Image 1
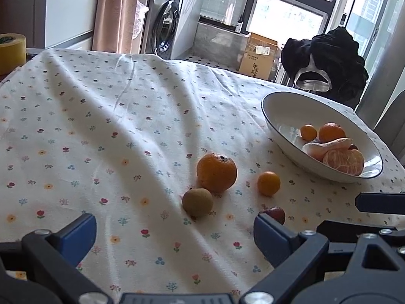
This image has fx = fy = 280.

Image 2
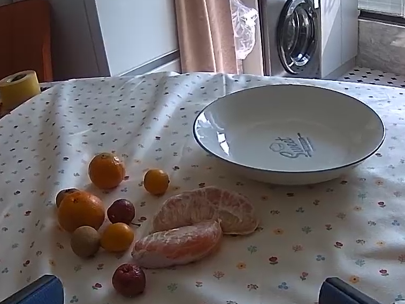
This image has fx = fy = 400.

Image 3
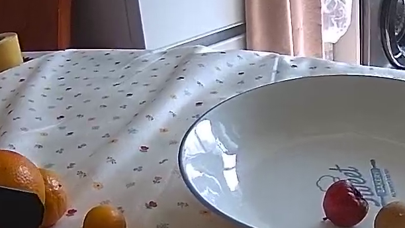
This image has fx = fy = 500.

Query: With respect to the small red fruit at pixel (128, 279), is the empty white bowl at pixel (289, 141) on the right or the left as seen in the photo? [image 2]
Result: Right
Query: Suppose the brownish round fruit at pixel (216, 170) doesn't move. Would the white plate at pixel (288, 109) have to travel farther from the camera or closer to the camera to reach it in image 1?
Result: Closer
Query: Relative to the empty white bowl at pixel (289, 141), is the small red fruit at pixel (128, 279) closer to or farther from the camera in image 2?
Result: Closer
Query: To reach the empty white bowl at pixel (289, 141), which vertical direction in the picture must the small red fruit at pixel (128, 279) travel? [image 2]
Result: Up
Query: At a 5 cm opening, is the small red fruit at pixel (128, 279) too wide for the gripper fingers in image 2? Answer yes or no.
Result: No
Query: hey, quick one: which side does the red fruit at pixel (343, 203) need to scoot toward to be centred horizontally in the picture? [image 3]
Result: Left
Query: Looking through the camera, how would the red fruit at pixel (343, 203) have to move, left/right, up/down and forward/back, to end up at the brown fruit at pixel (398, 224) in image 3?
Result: Right: 2.4 cm / down: 0.9 cm / back: 2.4 cm
